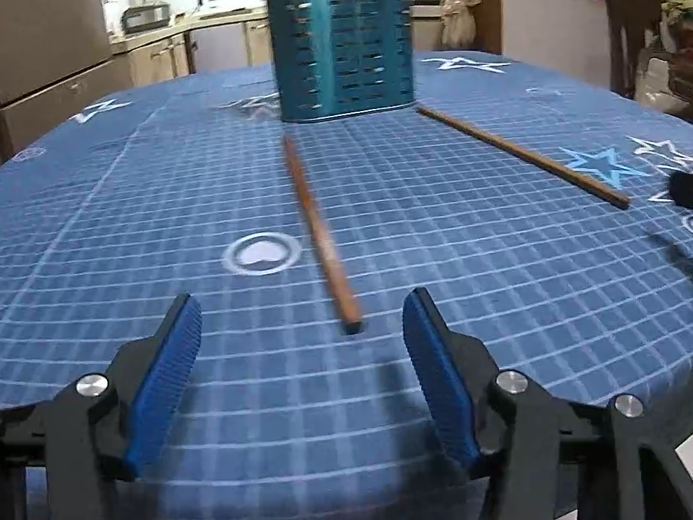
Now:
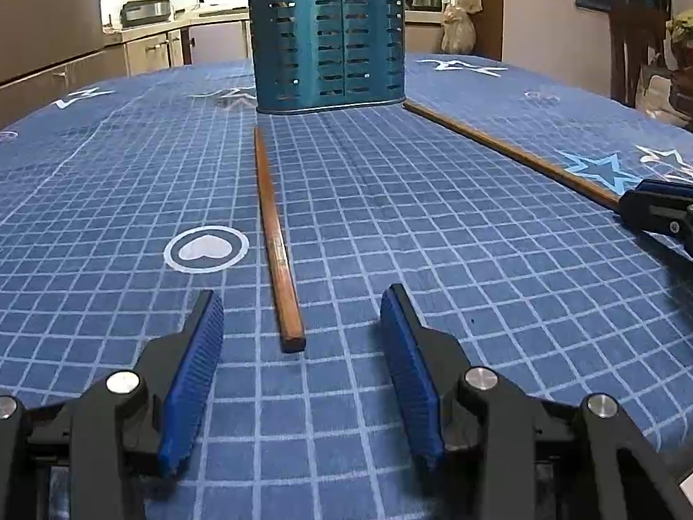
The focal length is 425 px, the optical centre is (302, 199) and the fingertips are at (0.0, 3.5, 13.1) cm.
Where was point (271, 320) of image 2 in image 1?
[331, 309]
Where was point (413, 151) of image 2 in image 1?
[430, 154]
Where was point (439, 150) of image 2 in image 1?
[453, 153]
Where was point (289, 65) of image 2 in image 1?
[308, 77]
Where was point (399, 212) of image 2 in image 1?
[426, 212]
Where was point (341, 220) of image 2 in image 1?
[377, 222]
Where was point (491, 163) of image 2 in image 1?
[501, 163]
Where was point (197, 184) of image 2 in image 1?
[240, 194]
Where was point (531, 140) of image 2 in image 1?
[535, 138]
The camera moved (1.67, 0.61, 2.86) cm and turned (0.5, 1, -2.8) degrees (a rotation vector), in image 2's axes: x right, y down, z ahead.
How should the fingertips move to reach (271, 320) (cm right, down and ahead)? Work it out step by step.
Match in image 1: (331, 309)
Lens distortion: small
Without the rotation = (331, 309) rotated by (-0.5, -1, 2.8) degrees = (318, 314)
Disparity in x = 318 - 271 = 47 px
Pixels from centre = 318 - 302 = 16 px
Depth = (focal length * move right - pixels from centre * move ahead) / disparity = (425 * 1.67 - 16 * 2.86) / 47 = (709.75 - 45.76) / 47 = 663.99 / 47 = 14.1 cm
Right of the camera = (x - centre x) * depth / focal length = (271 - 302) * 14.1 / 425 = -1.0 cm
Down from the camera = (y - centre y) * depth / focal length = (320 - 199) * 14.1 / 425 = 4.0 cm
Offset = (right, down, depth) - fingertips = (-1.0, 4.0, 14.1) - (0.0, 3.5, 13.1) = (-1.0, 0.5, 1.0) cm
Between the fingers? maybe
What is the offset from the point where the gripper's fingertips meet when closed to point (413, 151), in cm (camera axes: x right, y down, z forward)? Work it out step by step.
Match in image 1: (430, 154)
Lens distortion: small
Without the rotation = (430, 154) rotated by (-0.5, -1, 2.8) degrees = (424, 164)
Disparity in y = 164 - 151 = 13 px
Pixels from centre = 164 - 199 = -35 px
Depth = (focal length * move down - pixels from centre * move ahead) / disparity = (425 * 0.61 - (-35) * 2.86) / 13 = (259.25 - (-100.1)) / 13 = 359.35 / 13 = 27.6 cm
Right of the camera ~ 7.4 cm
Down from the camera ~ -3.2 cm
Offset = (right, down, depth) - fingertips = (7.4, -3.2, 27.6) - (0.0, 3.5, 13.1) = (7.4, -6.7, 14.5) cm
Between the fingers? no
